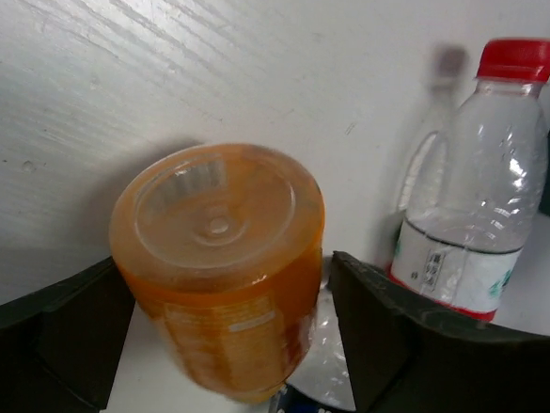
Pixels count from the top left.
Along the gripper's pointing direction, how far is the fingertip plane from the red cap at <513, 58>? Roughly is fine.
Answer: 9 cm
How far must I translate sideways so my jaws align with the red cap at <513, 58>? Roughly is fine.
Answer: Right by 13 cm
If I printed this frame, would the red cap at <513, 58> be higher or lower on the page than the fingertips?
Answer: Higher
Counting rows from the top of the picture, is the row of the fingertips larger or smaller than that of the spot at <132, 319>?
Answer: Smaller
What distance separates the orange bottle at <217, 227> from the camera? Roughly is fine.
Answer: 11 cm
